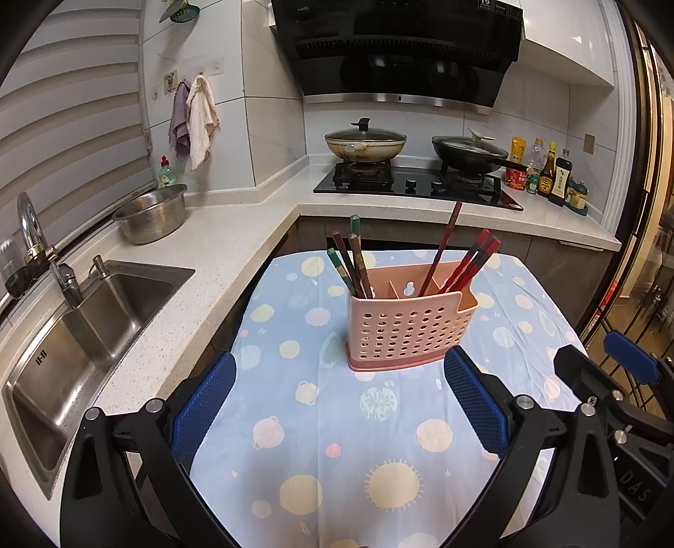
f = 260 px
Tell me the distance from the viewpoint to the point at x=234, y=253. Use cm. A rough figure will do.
55 cm or so.
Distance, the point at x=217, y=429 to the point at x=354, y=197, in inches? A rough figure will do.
Estimated: 29 in.
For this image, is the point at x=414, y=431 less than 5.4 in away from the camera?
no
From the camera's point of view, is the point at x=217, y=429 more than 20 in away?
no
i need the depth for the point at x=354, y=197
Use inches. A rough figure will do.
Its depth is about 32 in.
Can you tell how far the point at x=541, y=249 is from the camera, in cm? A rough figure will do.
Roughly 71 cm from the viewpoint.
